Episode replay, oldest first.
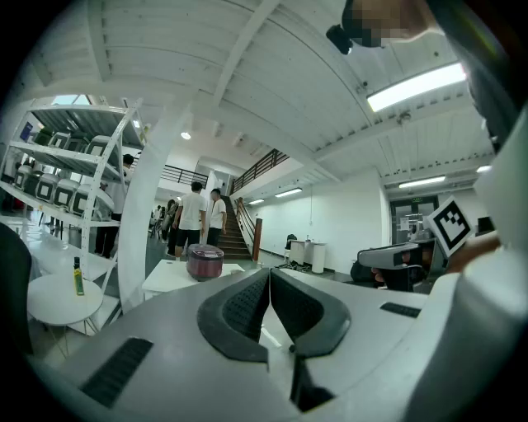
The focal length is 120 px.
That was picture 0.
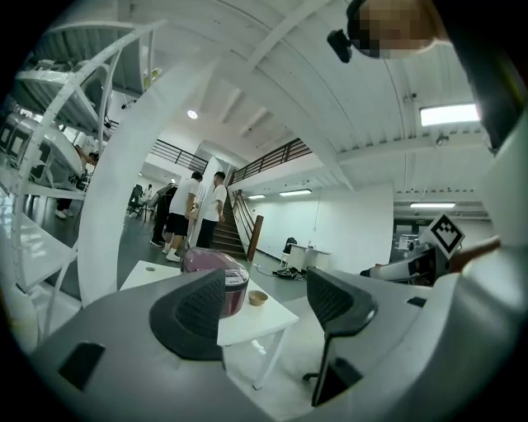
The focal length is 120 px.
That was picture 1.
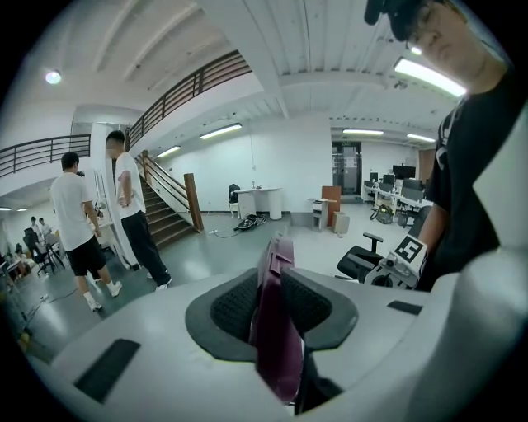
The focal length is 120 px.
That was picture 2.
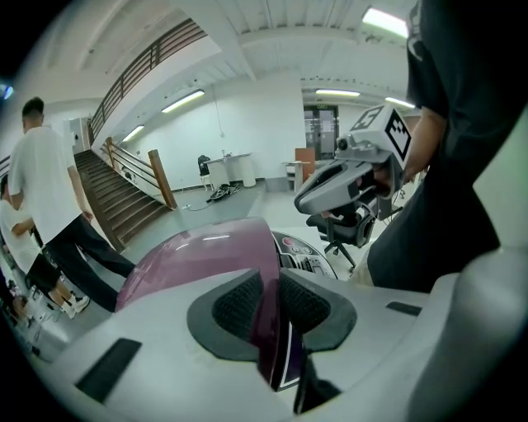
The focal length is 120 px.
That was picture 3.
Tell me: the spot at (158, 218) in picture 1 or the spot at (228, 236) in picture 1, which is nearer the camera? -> That would be the spot at (158, 218) in picture 1.
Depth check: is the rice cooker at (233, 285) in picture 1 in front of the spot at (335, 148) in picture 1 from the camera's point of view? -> yes
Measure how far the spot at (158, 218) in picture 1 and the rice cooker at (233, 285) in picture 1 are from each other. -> It comes to 273 centimeters.
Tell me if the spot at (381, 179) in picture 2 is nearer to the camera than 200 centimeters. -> no
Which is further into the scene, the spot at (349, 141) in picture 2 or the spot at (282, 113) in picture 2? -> The spot at (349, 141) in picture 2 is the farther one.
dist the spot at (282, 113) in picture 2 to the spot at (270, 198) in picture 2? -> I get 210 centimeters.
